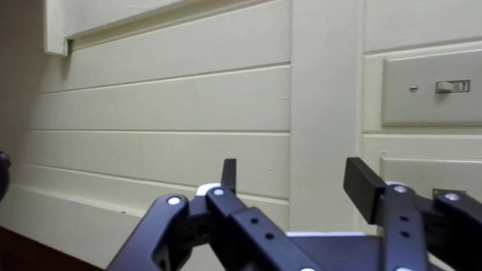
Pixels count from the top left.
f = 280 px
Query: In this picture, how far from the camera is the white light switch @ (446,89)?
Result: 248 mm.
